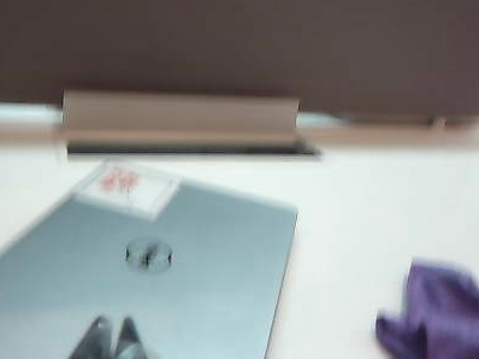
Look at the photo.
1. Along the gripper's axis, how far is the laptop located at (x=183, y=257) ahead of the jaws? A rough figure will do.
12in ahead.
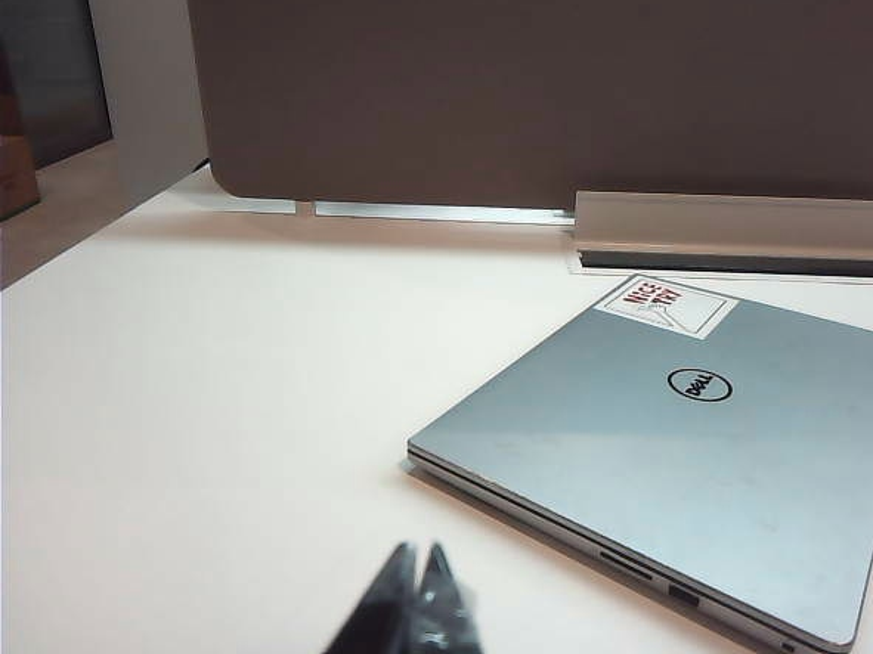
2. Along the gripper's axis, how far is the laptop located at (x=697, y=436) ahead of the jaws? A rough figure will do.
9in ahead.
